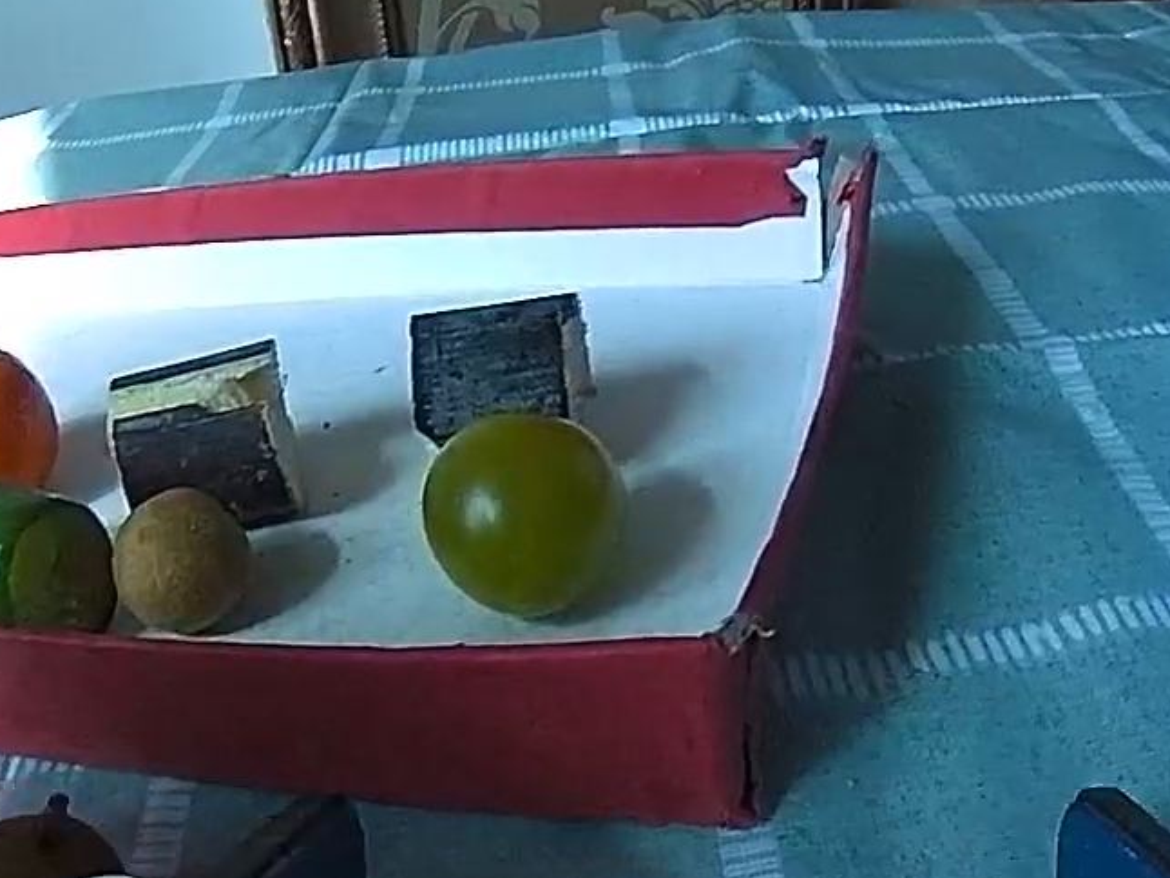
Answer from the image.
I'm curious how wide the lime seen at <520, 496> is. (in cm) A rough figure will do. -> 3cm
Seen from the camera, which is farther off, the box or the lime seen at <520, 496>? -> the box
